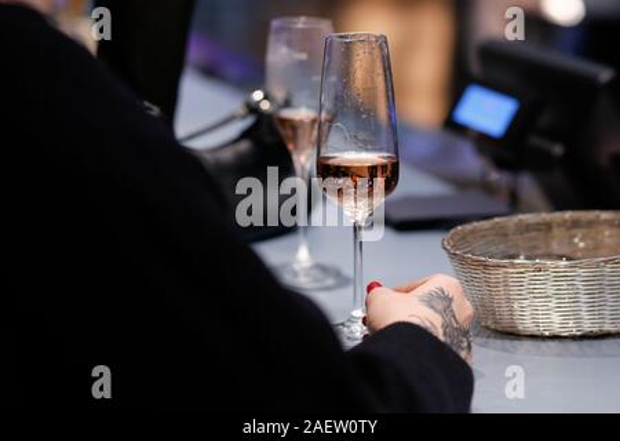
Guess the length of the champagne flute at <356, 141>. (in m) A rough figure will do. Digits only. 0.2
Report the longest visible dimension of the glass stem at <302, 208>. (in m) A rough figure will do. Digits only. 0.1
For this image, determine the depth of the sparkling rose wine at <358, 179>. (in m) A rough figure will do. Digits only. 1.3
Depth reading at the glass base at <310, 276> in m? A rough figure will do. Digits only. 1.6
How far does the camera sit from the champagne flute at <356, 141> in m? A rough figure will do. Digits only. 1.3
